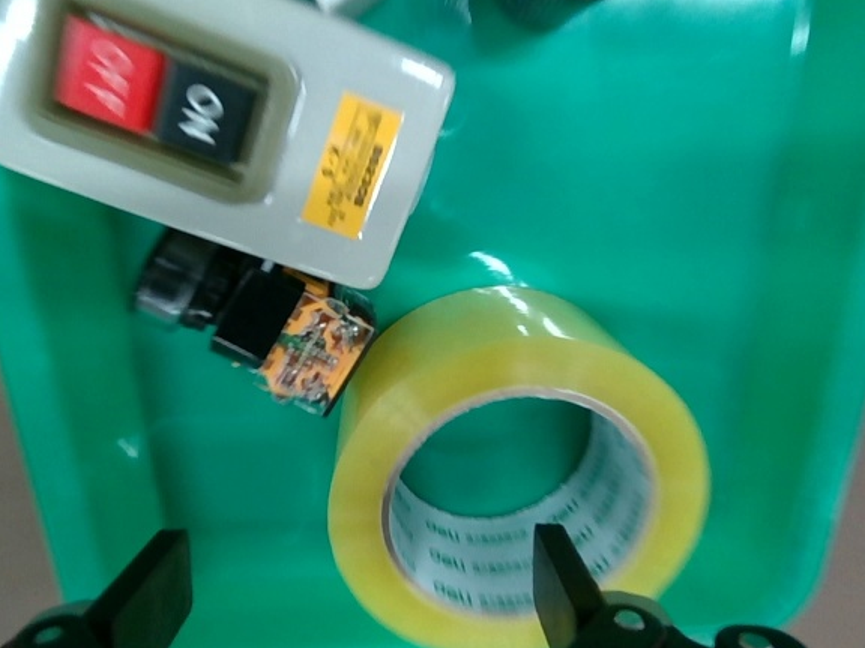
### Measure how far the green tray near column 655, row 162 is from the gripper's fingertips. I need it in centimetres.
Approximately 14.2 cm.

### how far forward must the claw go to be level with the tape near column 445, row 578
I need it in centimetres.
Approximately 2.7 cm.

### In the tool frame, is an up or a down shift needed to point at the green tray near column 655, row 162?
Up.

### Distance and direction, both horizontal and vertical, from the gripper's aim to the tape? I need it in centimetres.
Right 2.5 cm / down 2.7 cm.

